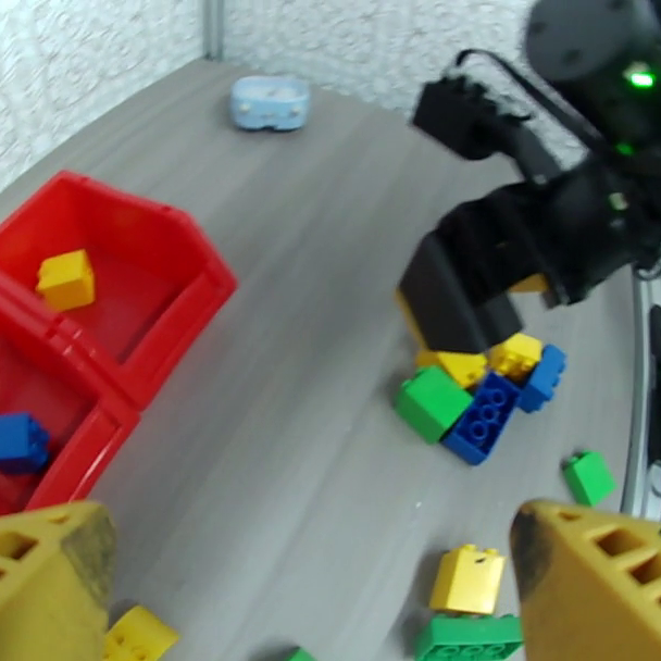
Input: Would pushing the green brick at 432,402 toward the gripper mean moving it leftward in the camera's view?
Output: yes
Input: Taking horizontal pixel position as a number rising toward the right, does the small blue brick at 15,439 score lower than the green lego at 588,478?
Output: yes
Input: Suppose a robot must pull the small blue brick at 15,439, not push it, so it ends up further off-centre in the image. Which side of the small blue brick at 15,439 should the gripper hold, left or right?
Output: left
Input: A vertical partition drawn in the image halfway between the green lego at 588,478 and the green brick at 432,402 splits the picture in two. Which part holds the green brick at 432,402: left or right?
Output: left
